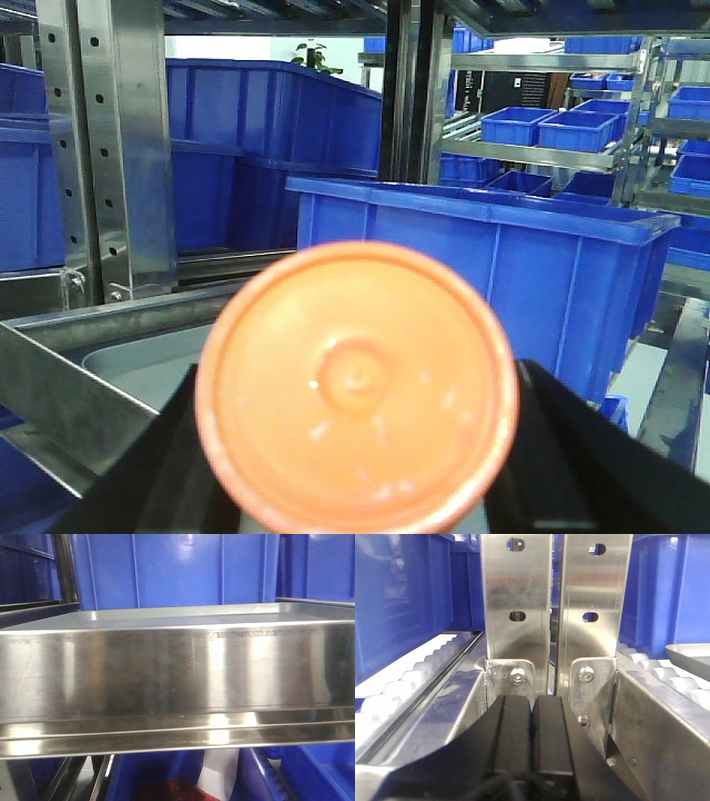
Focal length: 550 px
Of the orange capacitor at (355, 384) and the spot at (51, 117), nearest the camera position is the orange capacitor at (355, 384).
The photo places the spot at (623, 482) at a depth of 7 centimetres.
Taking depth into account, the spot at (129, 361) and the orange capacitor at (355, 384) are 47 centimetres apart.
The distance from the camera to the spot at (415, 136) is 101 centimetres.
